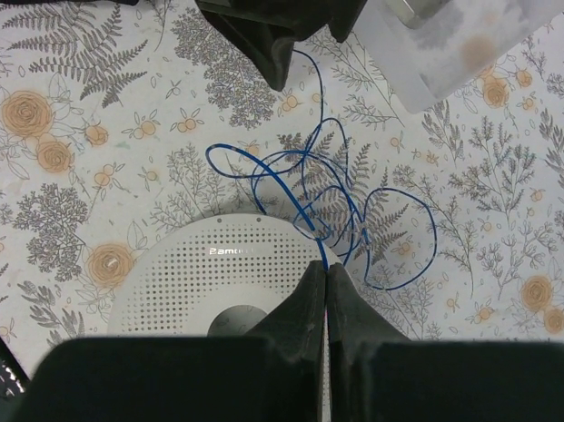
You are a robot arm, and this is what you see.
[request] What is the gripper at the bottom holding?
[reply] It is holding a thin blue strand that looks like filament or wire.
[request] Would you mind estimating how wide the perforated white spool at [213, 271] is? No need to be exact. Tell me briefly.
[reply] Roughly 74 millimetres.
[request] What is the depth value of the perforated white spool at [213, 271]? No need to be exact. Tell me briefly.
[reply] Depth: 304 millimetres.
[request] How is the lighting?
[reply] Fairly dim and soft
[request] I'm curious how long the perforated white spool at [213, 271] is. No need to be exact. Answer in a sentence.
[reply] I'd guess 159 millimetres.
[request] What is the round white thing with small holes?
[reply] A spool
